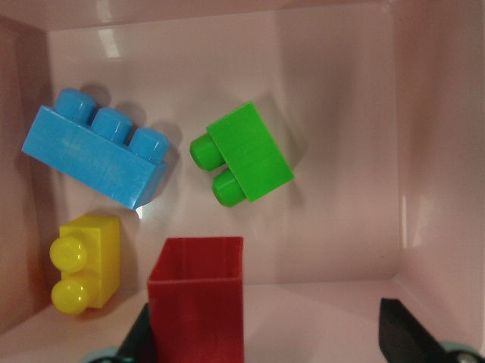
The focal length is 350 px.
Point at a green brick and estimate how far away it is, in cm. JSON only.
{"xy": [238, 140], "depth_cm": 25.0}
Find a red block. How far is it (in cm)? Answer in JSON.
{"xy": [186, 332], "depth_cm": 12.4}
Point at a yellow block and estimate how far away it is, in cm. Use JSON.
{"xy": [85, 252], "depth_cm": 24.4}
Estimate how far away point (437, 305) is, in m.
0.231
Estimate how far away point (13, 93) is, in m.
0.275
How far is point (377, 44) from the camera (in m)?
0.273
